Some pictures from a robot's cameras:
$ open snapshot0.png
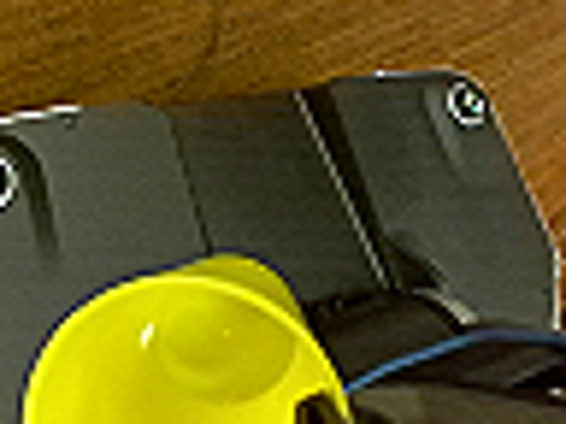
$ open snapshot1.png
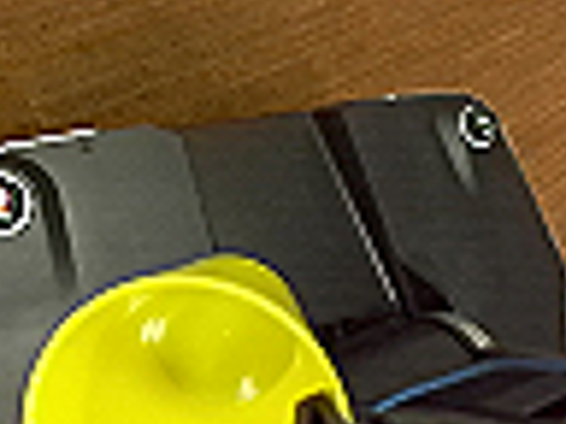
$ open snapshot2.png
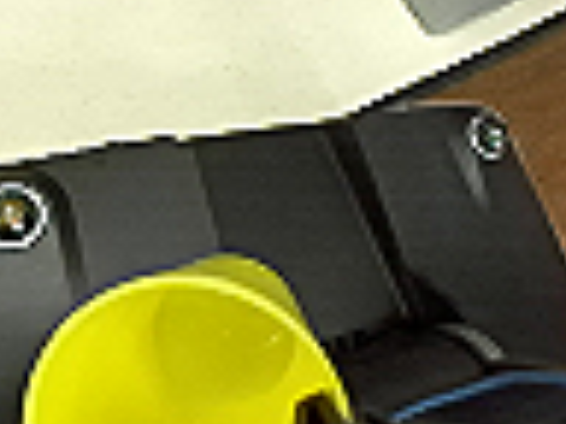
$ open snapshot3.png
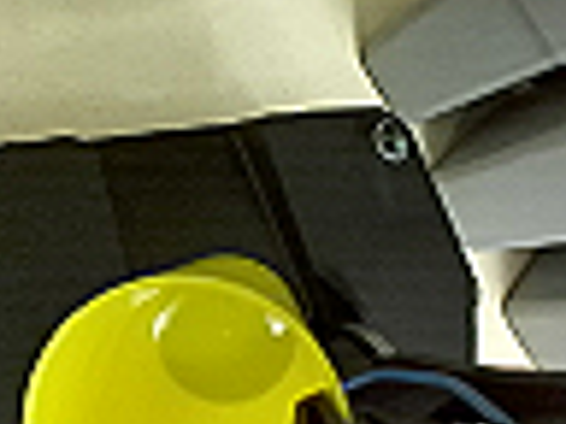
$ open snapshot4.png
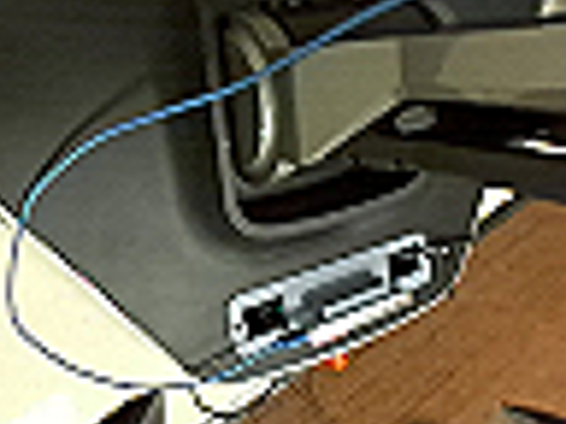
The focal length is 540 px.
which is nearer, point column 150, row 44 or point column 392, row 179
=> point column 150, row 44
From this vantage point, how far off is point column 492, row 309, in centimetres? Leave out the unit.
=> 122.2
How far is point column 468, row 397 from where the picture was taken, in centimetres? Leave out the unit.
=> 118.9
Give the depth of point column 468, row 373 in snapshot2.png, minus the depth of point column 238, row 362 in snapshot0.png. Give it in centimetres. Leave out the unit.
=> 27.1
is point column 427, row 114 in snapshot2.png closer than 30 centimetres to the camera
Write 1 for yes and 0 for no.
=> 0
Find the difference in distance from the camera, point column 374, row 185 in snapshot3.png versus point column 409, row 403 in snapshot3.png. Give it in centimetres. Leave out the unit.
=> 35.1
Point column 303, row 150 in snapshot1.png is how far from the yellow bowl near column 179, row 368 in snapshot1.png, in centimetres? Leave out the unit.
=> 45.1
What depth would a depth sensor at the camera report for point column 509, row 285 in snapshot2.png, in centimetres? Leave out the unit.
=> 62.2
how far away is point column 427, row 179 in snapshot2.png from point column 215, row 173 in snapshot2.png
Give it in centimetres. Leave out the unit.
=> 24.1
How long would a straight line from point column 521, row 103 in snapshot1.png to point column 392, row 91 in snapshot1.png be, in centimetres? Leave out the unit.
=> 33.9
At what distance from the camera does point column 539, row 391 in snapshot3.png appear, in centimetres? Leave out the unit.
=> 24.8
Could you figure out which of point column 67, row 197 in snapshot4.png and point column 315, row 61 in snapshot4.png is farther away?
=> point column 67, row 197 in snapshot4.png
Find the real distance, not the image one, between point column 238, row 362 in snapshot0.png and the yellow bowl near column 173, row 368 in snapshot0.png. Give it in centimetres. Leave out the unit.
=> 2.2
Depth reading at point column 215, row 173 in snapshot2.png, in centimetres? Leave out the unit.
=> 57.6
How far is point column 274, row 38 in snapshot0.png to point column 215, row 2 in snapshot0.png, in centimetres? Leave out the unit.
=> 11.1
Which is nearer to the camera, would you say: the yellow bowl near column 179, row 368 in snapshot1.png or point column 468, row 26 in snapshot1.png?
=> yellow bowl near column 179, row 368 in snapshot1.png
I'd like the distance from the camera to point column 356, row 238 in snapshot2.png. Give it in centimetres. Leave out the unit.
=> 59.5
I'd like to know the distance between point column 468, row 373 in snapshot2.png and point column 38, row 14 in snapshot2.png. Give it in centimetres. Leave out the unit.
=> 73.9
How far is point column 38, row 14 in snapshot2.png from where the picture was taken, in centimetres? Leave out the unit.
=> 76.4
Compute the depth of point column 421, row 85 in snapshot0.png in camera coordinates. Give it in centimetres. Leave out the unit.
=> 65.8
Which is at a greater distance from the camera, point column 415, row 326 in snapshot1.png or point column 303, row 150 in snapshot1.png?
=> point column 303, row 150 in snapshot1.png
